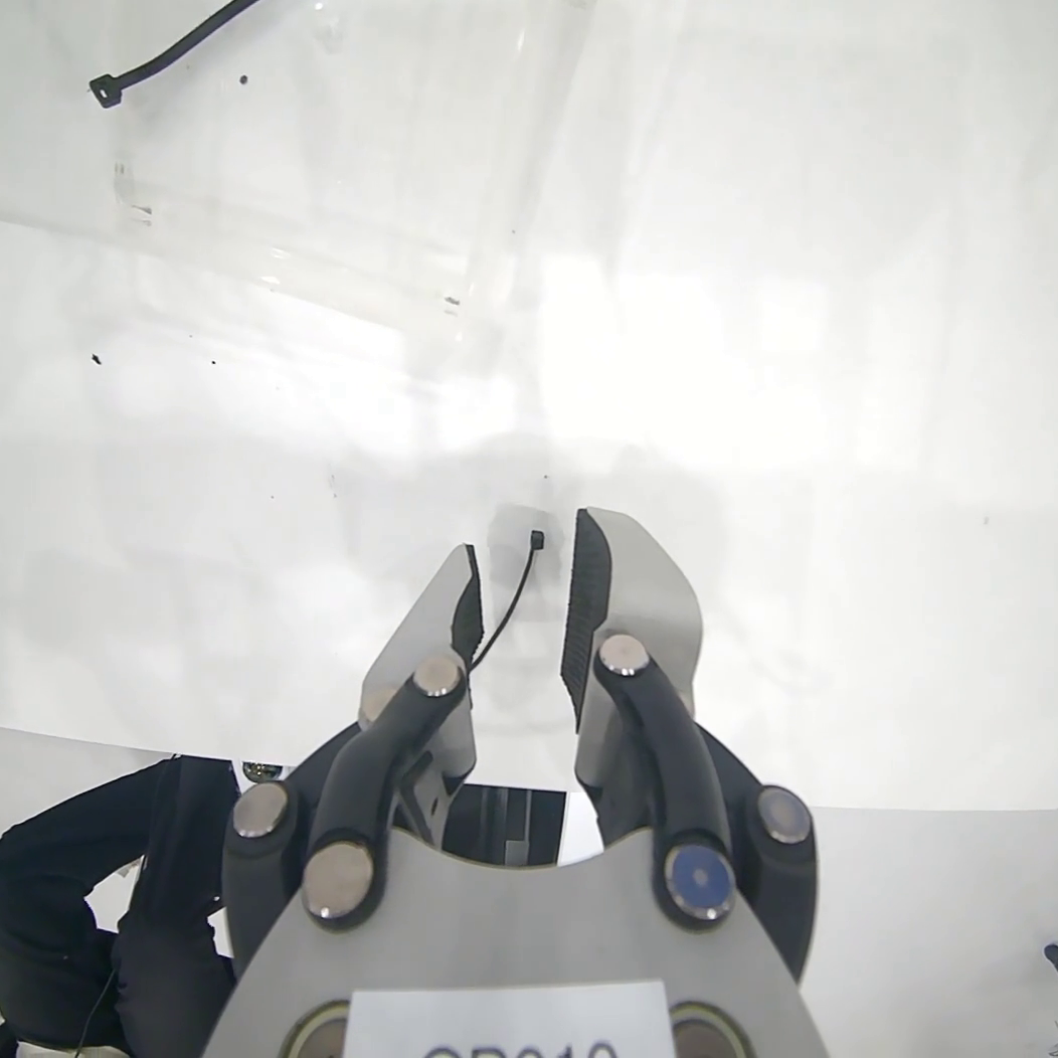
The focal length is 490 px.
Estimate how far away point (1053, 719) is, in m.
0.177
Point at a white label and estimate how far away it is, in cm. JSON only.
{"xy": [575, 1019], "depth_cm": 4.9}
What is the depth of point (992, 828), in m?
1.193
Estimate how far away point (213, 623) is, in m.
0.166
